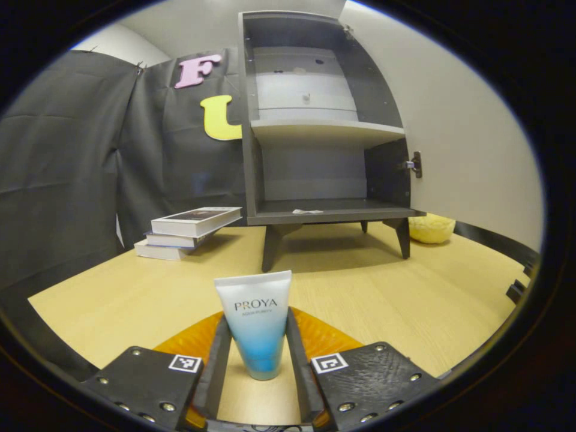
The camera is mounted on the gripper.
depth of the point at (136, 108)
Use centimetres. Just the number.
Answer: 69.9
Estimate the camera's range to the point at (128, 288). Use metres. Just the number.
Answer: 0.279
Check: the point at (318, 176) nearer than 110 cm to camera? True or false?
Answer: True
